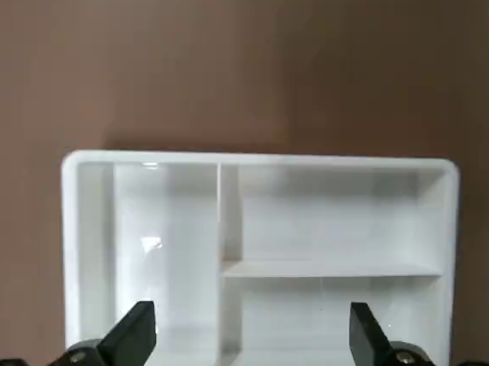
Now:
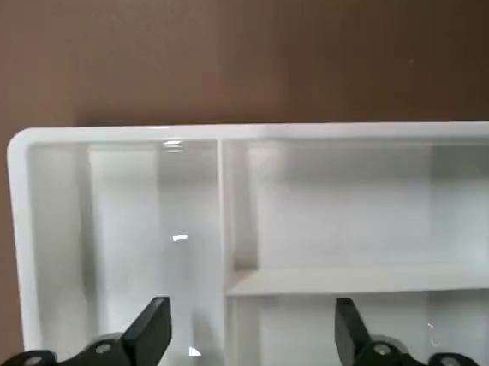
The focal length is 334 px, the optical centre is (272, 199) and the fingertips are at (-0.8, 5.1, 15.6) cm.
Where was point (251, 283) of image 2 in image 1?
[237, 269]
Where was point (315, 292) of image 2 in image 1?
[289, 276]
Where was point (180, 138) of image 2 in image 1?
[189, 161]
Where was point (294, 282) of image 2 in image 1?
[270, 269]
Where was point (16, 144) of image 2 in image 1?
[71, 162]
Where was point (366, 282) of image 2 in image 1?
[326, 269]
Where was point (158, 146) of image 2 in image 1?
[170, 165]
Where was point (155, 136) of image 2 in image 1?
[171, 159]
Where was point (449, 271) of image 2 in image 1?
[382, 262]
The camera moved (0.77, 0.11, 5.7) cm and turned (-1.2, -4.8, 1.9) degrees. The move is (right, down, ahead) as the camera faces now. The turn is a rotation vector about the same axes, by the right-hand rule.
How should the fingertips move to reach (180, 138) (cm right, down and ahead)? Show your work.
In image 1: (189, 161)
Lens distortion: small
With the camera's turn undone = (189, 161) rotated by (1.2, 4.8, -1.9) degrees = (217, 157)
Shift in x = 217 - 180 = 37 px
Pixels from centre = 217 - 272 = -55 px
Depth = (focal length * move right - pixels from centre * move ahead) / shift = (334 * 0.77 - (-55) * 5.7) / 37 = (257.18 - (-313.5)) / 37 = 570.68 / 37 = 15.4 cm
Right of the camera = (x - centre x) * depth / focal length = (180 - 272) * 15.4 / 334 = -4.2 cm
Down from the camera = (y - centre y) * depth / focal length = (138 - 199) * 15.4 / 334 = -2.8 cm
Offset = (right, down, depth) - fingertips = (-4.2, -2.8, 15.4) - (-0.8, 5.1, 15.6) = (-3.4, -7.9, -0.2) cm
If I closed now, would that point be between the fingertips? no
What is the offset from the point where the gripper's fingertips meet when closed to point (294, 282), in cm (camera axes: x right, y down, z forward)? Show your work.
In image 1: (270, 269)
Lens distortion: small
With the camera's turn undone = (270, 269) rotated by (1.2, 4.8, -1.9) degrees = (300, 262)
Shift in y = 262 - 282 = -20 px
Pixels from centre = 262 - 199 = 63 px
Depth = (focal length * move down - pixels from centre * move ahead) / shift = (334 * 0.11 - 63 * 5.7) / (-20) = (36.74 - 359.1) / (-20) = -322.36 / (-20) = 16.1 cm
Right of the camera = (x - centre x) * depth / focal length = (294 - 272) * 16.1 / 334 = 1.1 cm
Down from the camera = (y - centre y) * depth / focal length = (282 - 199) * 16.1 / 334 = 4.0 cm
Offset = (right, down, depth) - fingertips = (1.1, 4.0, 16.1) - (-0.8, 5.1, 15.6) = (1.9, -1.1, 0.5) cm
If I closed now, would that point be between the fingertips? maybe
